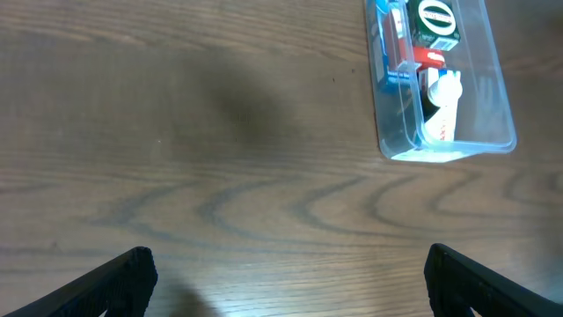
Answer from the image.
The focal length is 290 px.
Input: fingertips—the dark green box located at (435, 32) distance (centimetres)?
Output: 38.2 cm
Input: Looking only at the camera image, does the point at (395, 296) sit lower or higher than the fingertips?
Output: Lower
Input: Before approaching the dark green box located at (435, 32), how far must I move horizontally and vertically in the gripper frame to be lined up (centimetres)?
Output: Right: 19.1 cm, up: 5.9 cm
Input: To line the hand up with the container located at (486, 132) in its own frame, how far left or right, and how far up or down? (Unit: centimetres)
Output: Right: 26.1 cm, down: 5.8 cm
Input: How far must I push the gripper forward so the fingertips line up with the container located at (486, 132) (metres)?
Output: 0.275 m
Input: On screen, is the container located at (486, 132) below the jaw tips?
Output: No
